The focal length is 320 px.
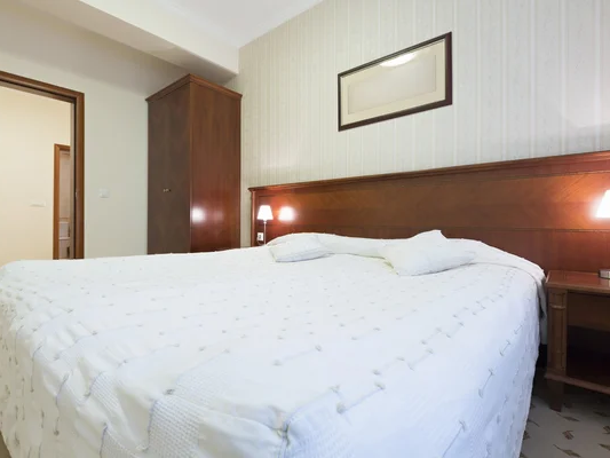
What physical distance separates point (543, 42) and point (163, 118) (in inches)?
128

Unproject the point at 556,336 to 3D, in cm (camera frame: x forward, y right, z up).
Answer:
(152, 115, -49)

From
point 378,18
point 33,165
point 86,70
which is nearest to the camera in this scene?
point 378,18

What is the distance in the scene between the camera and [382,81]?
256cm

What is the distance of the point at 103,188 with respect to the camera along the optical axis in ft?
10.8

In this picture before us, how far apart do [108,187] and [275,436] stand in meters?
3.66

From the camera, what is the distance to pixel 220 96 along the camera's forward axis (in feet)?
11.1

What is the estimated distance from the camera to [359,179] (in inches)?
101

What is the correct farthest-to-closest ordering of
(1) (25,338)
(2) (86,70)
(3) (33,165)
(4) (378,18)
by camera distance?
(3) (33,165)
(2) (86,70)
(4) (378,18)
(1) (25,338)

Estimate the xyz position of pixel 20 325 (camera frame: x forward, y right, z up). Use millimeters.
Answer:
(856, -773, -262)

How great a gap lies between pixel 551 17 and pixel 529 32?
0.11 meters

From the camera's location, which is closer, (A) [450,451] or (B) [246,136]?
(A) [450,451]

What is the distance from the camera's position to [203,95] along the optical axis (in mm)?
3212

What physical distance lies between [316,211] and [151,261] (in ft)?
4.84

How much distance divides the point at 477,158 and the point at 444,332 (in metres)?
1.76

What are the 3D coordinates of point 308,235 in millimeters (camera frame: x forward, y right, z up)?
(2314, 22, -44)

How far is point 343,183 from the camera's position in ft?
8.76

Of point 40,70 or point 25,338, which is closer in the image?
point 25,338

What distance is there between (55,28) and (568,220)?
4.32 metres

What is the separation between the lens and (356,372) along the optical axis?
515 millimetres

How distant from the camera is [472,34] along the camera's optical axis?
2.16m

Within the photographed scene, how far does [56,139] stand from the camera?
4932mm

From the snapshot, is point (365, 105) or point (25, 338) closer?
point (25, 338)
